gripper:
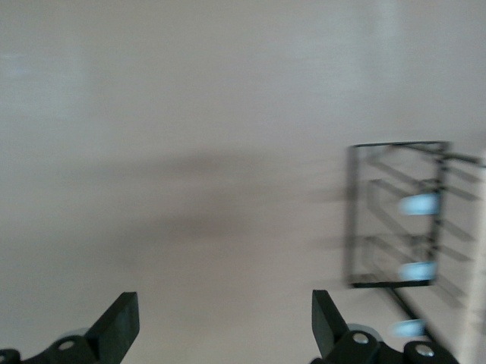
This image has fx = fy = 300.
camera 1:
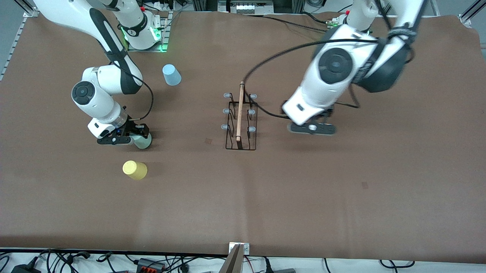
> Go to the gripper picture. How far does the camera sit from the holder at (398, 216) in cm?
I'd say 44.6cm.
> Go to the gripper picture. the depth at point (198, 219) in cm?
Maybe 45.6cm.
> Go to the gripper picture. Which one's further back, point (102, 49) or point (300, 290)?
Point (300, 290) is the farther one.
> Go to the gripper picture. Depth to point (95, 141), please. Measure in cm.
I'd say 43.1cm.
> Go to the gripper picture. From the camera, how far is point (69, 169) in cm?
Close to 44.2cm.
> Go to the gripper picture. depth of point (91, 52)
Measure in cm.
Close to 40.1cm.
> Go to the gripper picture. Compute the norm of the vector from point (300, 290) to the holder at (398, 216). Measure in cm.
Straight line: 19.5cm.
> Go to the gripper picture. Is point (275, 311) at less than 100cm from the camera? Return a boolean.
true
